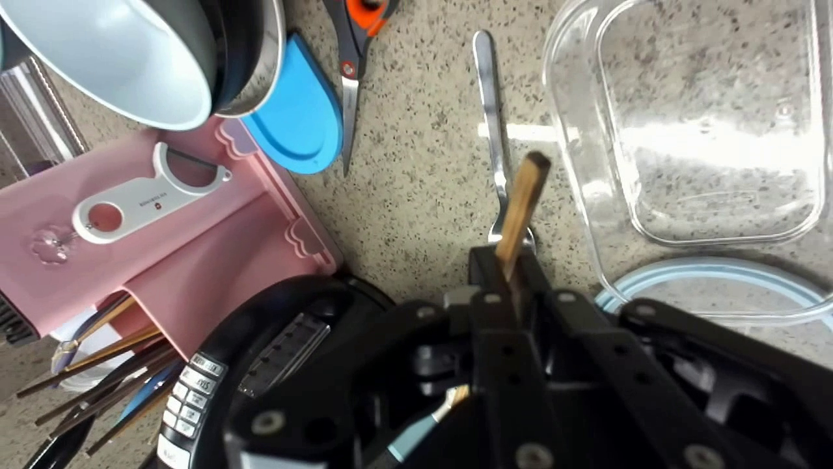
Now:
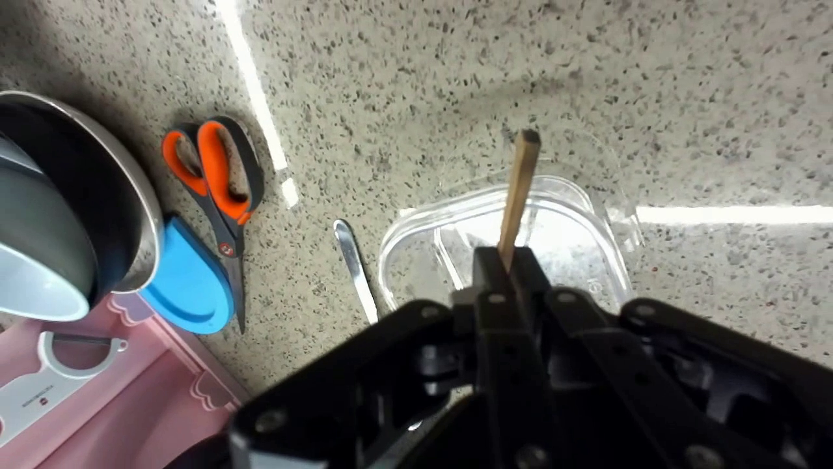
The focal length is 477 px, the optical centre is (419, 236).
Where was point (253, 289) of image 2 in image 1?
[365, 124]
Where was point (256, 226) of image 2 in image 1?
[383, 44]
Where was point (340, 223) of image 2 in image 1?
[481, 35]
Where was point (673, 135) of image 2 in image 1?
out of view
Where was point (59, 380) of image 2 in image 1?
[172, 190]
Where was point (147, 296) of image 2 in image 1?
[253, 129]
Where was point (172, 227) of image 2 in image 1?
[293, 42]
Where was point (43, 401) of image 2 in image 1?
[157, 206]
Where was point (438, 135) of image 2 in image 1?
out of view
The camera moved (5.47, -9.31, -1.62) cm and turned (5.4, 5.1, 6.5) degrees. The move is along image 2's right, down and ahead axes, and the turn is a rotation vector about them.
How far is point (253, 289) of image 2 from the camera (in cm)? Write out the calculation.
Match in image 1: (365, 124)
Lens distortion: small
Without the rotation = (365, 124) rotated by (-5.4, -5.1, -6.5) degrees = (313, 178)
Disparity in y = 178 - 289 = -111 px
Pixels from centre = 178 - 236 = -58 px
Depth = (focal length * move down - pixels from centre * move ahead) / disparity = (477 * (-9.31) - (-58) * (-1.62)) / (-111) = (-4440.87 - 93.96) / (-111) = -4534.83 / (-111) = 40.9 cm
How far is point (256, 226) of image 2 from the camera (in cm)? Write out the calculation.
Match in image 1: (383, 44)
Lens distortion: small
Without the rotation = (383, 44) rotated by (-5.4, -5.1, -6.5) degrees = (323, 100)
Disparity in y = 100 - 226 = -126 px
Pixels from centre = 100 - 236 = -136 px
Depth = (focal length * move down - pixels from centre * move ahead) / disparity = (477 * (-9.31) - (-136) * (-1.62)) / (-126) = (-4440.87 - 220.32) / (-126) = -4661.19 / (-126) = 37.0 cm
